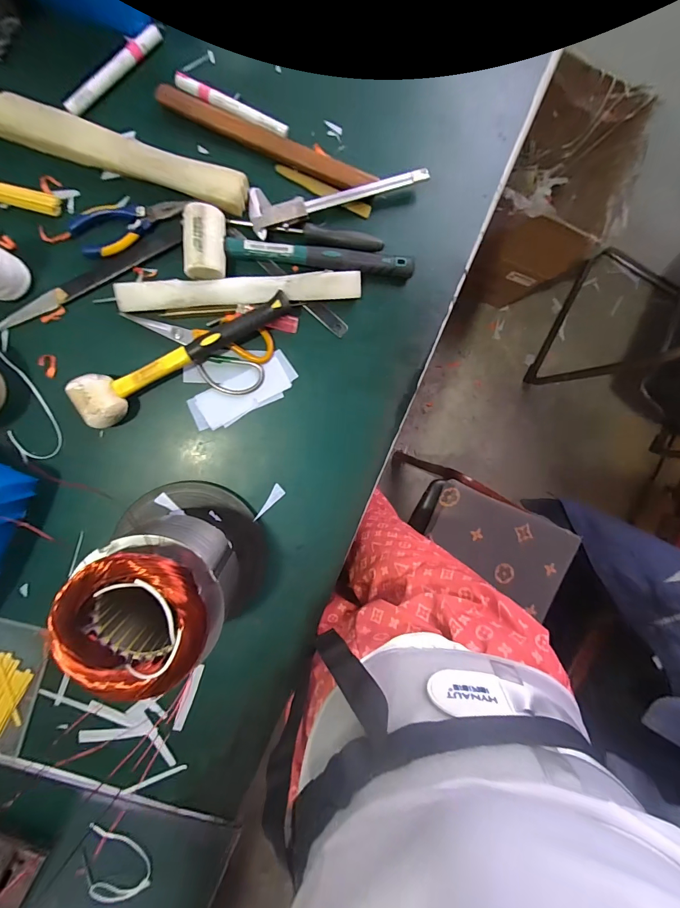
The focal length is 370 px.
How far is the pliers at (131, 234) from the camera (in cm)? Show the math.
Edge pixels: (87, 257), (171, 202)
Actual size across the line of sight ≈ 12.3 cm
Size in pixels = √((171 - 87)² + (257 - 202)²) = 100 px
Depth = focal length × actual size / size in pixels = 370 × 12.3 / 100 = 45.5 cm
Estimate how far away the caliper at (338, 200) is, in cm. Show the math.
Edge pixels: (251, 226), (427, 169)
Actual size across the line of sight ≈ 23.4 cm
Size in pixels = √((427 - 251)² + (226 - 169)²) = 185 px
Depth = focal length × actual size / size in pixels = 370 × 23.4 / 185 = 46.8 cm
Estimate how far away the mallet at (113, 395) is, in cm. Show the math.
Edge pixels: (71, 404), (289, 309)
Actual size across the line of sight ≈ 29.4 cm
Size in pixels = √((289 - 71)² + (404 - 309)²) = 238 px
Depth = focal length × actual size / size in pixels = 370 × 29.4 / 238 = 45.7 cm
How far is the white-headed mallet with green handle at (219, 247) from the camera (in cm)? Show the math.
Edge pixels: (182, 215), (411, 277)
Actual size across the line of sight ≈ 29.5 cm
Size in pixels = √((411 - 182)² + (277 - 215)²) = 237 px
Depth = focal length × actual size / size in pixels = 370 × 29.5 / 237 = 46.1 cm
